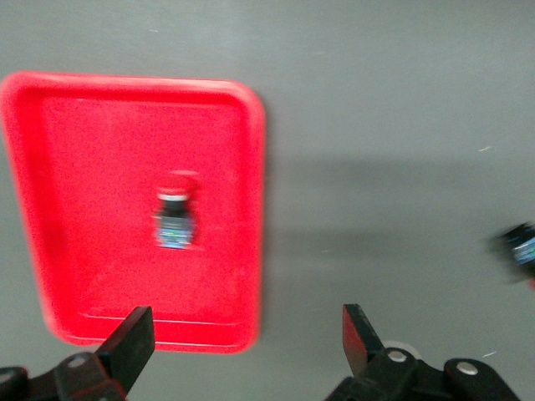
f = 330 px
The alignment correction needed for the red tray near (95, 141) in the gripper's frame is 18.5 centimeters left and 11.5 centimeters up.
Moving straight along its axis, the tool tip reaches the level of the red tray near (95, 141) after 20.7 centimeters.
